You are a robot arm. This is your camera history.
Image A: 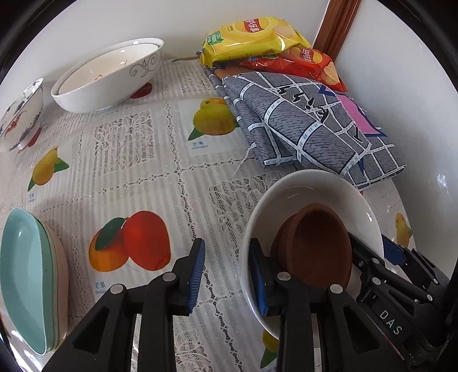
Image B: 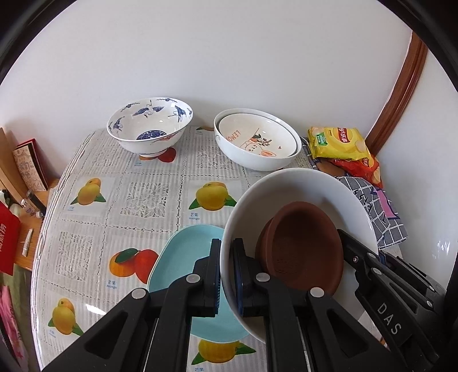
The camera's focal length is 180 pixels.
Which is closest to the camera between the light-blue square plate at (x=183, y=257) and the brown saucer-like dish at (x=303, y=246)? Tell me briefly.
That would be the brown saucer-like dish.

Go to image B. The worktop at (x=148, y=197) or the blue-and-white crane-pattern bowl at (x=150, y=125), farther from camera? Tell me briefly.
The blue-and-white crane-pattern bowl sits farther back.

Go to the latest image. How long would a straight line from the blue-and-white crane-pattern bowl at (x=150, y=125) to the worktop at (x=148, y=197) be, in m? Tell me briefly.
Around 0.195 meters.

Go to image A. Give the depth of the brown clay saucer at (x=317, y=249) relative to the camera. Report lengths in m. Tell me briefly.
About 0.113 meters from the camera.

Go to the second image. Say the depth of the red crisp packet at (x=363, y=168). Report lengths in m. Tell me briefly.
I'd estimate 0.389 meters.

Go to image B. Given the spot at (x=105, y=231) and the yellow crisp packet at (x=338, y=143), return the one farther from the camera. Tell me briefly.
The yellow crisp packet at (x=338, y=143), I'd say.

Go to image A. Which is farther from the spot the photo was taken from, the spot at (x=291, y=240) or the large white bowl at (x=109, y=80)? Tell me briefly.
The large white bowl at (x=109, y=80) is further away.

